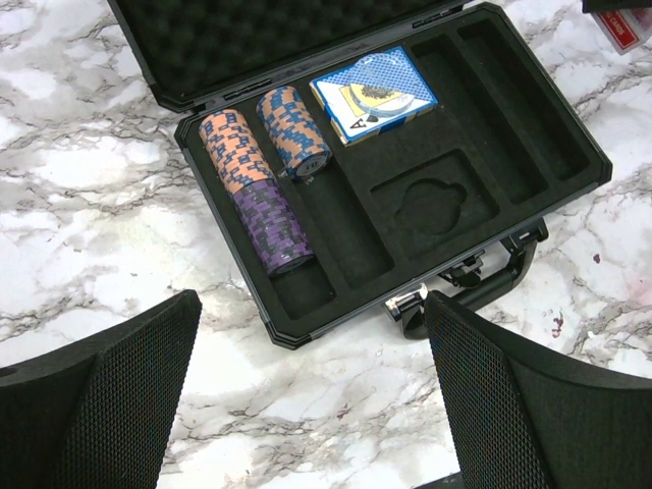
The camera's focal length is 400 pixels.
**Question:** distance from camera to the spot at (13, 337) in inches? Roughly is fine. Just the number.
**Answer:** 13

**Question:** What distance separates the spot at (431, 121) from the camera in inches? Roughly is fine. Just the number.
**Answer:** 14

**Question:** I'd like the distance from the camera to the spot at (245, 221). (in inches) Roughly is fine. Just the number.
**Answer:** 12

